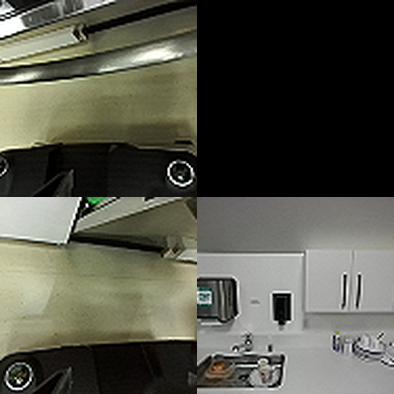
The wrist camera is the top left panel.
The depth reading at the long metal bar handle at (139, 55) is 19.0 cm.
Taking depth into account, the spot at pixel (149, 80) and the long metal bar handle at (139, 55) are 64.0 cm apart.
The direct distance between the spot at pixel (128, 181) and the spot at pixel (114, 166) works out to 5.0 cm.
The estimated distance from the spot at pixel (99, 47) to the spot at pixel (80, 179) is 63.6 cm.
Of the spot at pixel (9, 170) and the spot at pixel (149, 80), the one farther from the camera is the spot at pixel (149, 80).
